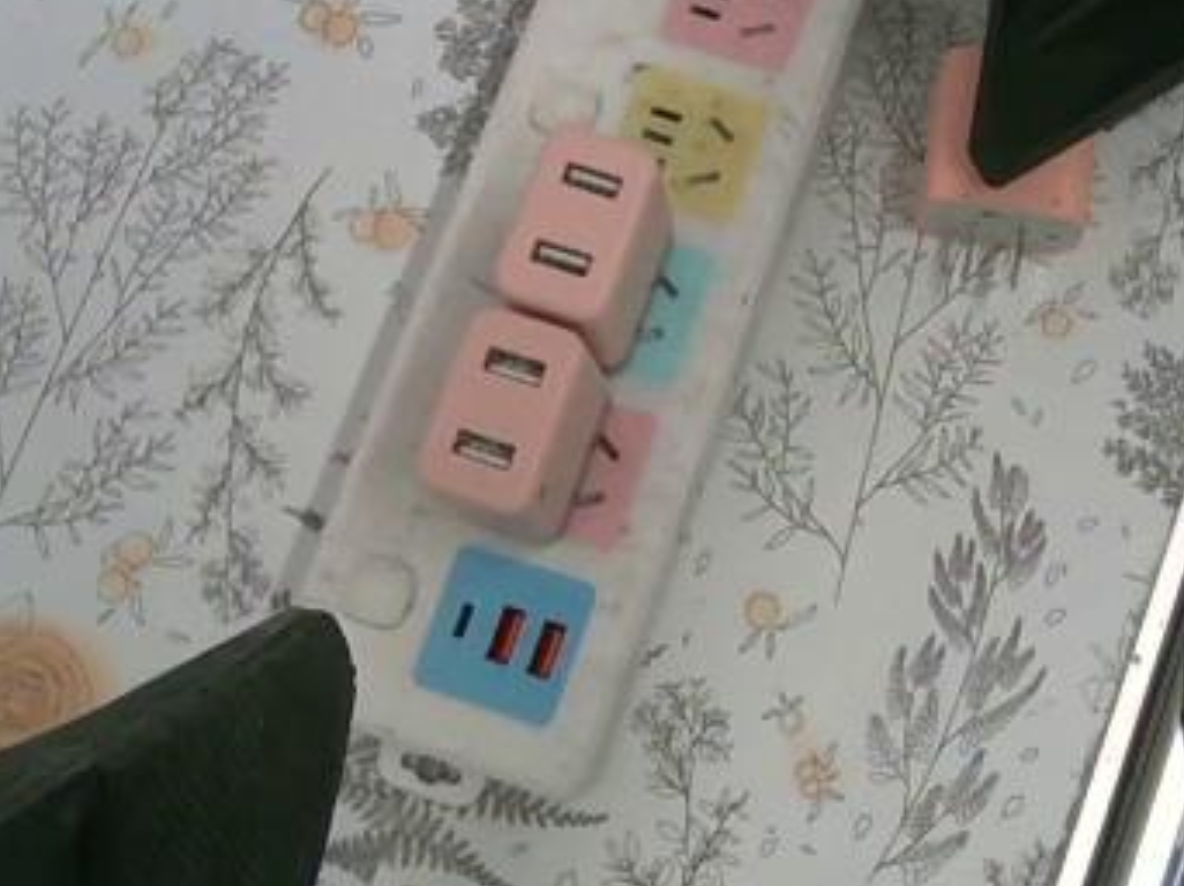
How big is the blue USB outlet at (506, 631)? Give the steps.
Real span ≈ 3.3 cm
Edge pixels: (481, 704), (530, 566)
Apparent span = √((530 − 481)² + (704 − 566)²) = 146 px
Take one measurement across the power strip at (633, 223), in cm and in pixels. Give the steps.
Real span ≈ 7.8 cm
Edge pixels: (472, 168), (773, 272)
Apparent span = √((773 − 472)² + (272 − 168)²) = 318 px
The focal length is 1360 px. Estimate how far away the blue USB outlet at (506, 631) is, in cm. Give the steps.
Depth = focal length × real span ÷ apparent span = 1360 × 3.3 ÷ 146 = 30.7 cm
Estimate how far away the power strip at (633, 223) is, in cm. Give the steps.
Depth = focal length × real span ÷ apparent span = 1360 × 7.8 ÷ 318 = 33.4 cm
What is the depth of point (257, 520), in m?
0.346
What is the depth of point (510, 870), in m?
0.329
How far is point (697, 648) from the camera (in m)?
0.339
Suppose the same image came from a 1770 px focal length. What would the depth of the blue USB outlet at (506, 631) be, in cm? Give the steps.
Depth = focal length × real span ÷ apparent span = 1770 × 3.3 ÷ 146 = 40.0 cm
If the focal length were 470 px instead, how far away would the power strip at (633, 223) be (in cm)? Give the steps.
Depth = focal length × real span ÷ apparent span = 470 × 7.8 ÷ 318 = 11.5 cm
